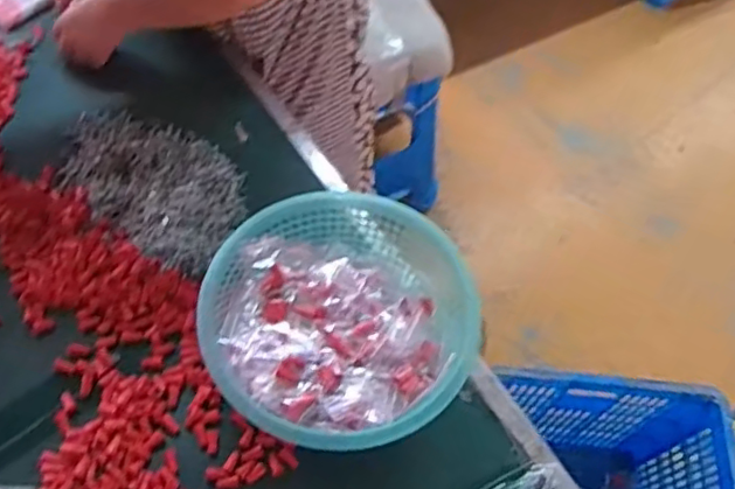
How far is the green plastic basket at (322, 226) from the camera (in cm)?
72.5
